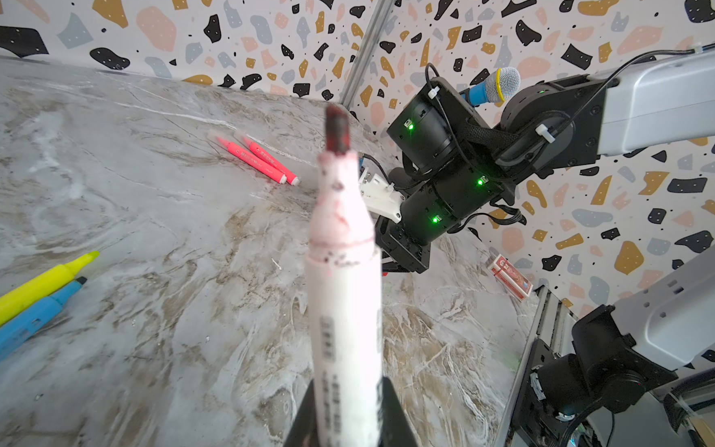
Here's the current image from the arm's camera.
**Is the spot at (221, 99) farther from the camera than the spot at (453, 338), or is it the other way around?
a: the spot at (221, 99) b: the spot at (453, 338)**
a

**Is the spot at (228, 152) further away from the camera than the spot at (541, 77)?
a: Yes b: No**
b

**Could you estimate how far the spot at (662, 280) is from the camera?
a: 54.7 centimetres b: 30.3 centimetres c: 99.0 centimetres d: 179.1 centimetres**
b

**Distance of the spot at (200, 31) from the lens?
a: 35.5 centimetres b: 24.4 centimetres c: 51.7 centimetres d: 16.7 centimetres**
c

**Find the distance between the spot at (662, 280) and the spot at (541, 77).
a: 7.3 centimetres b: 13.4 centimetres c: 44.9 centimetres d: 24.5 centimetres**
c

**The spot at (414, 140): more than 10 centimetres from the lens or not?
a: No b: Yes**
b

